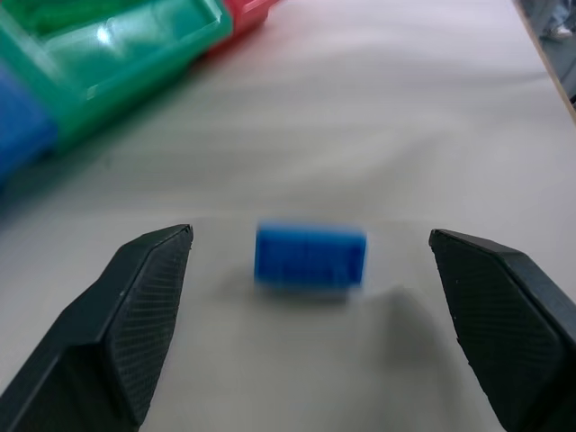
Depth of the point at (418, 418) from the viewer?
(A) 8.5 cm
(B) 6.0 cm
Answer: (A) 8.5 cm
Depth of the point at (135, 409) from the viewer?
(A) 6.4 cm
(B) 3.3 cm
(C) 1.7 cm
Answer: (A) 6.4 cm
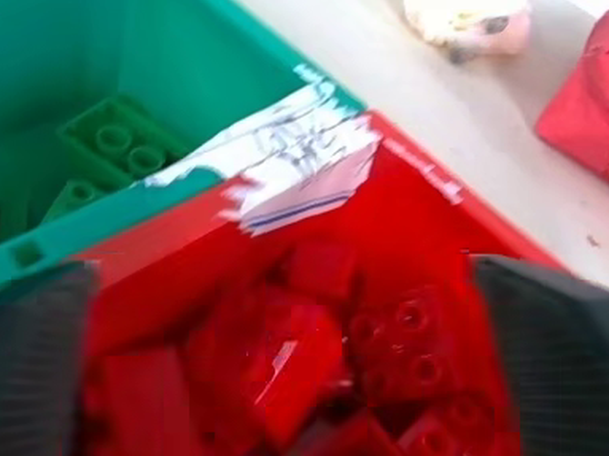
Depth of the point at (376, 45) from the viewer?
(A) 12.0 cm
(B) 40.8 cm
(C) 22.2 cm
Answer: (B) 40.8 cm
Depth of the point at (546, 442) from the viewer?
(A) 16.3 cm
(B) 8.1 cm
(C) 4.1 cm
(D) 2.0 cm
Answer: (B) 8.1 cm
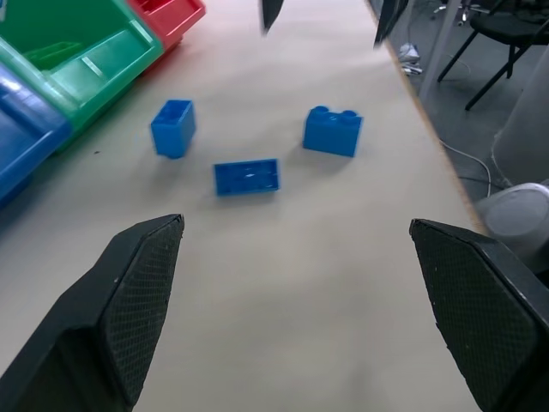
Depth of the point at (268, 124) from the viewer?
(A) 23.4 cm
(B) 15.6 cm
(C) 52.2 cm
(D) 34.9 cm
Answer: (A) 23.4 cm
Depth of the point at (457, 279) from the viewer?
(A) 4.6 cm
(B) 13.1 cm
(C) 7.8 cm
(D) 2.7 cm
Answer: (C) 7.8 cm
